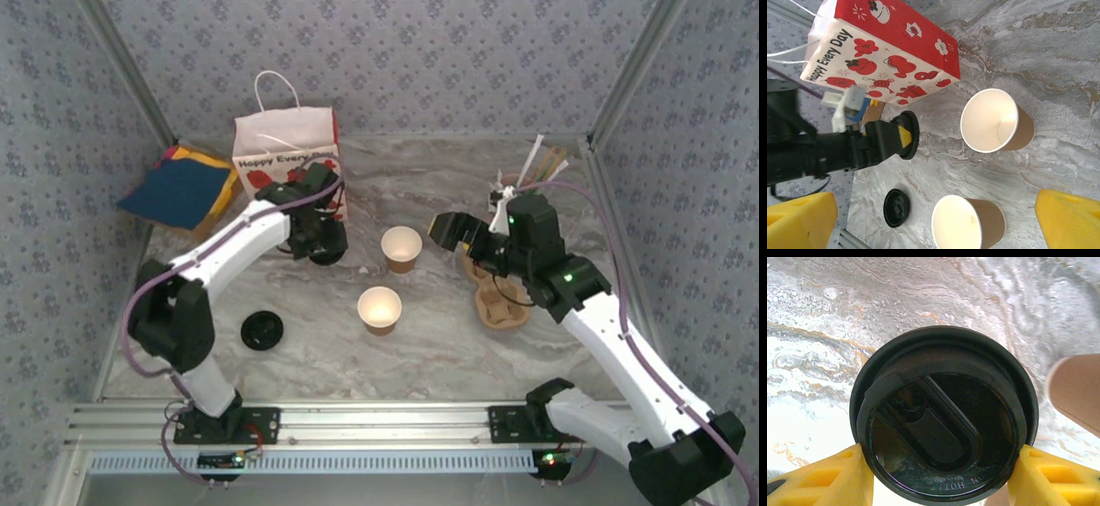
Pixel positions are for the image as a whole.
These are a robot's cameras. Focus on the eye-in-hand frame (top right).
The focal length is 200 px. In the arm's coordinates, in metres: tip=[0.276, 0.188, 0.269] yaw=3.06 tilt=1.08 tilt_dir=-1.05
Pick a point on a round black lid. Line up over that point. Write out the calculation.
Round black lid: at (915, 128)
Going straight down, the gripper lands at: (1081, 198)
Offset right in the picture ≈ -0.184 m
Offset up in the picture ≈ 0.118 m
Picture right, in the arm's axes = (cos(yaw), sin(yaw)) = (cos(3.06), sin(3.06)) = (-0.997, 0.082)
Picture up, in the arm's axes = (-sin(yaw), cos(yaw)) = (-0.082, -0.997)
Move = offset right × picture right + offset up × picture up = -0.184 × (-0.997, 0.082) + 0.118 × (-0.082, -0.997) = (0.174, -0.133) m
New position = tip + move = (0.276, 0.188) + (0.174, -0.133) = (0.450, 0.055) m
Distance to move = √(0.174² + (-0.133)²) = 0.219 m
Lined up to begin with (within 0.02 m)? 0.219 ≥ 0.02, so no
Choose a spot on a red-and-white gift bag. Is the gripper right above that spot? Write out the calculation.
Red-and-white gift bag: at (886, 57)
Going straight down, the gripper lands at: (1081, 198)
Offset right in the picture ≈ -0.197 m
Offset up in the picture ≈ 0.244 m
Picture right, in the arm's axes = (cos(yaw), sin(yaw)) = (cos(3.06), sin(3.06)) = (-0.997, 0.082)
Picture up, in the arm's axes = (-sin(yaw), cos(yaw)) = (-0.082, -0.997)
Move = offset right × picture right + offset up × picture up = -0.197 × (-0.997, 0.082) + 0.244 × (-0.082, -0.997) = (0.176, -0.259) m
New position = tip + move = (0.276, 0.188) + (0.176, -0.259) = (0.452, -0.071) m
Distance to move = √(0.176² + (-0.259)²) = 0.313 m
Lined up (within 0.02 m)? 0.313 ≥ 0.02, so no
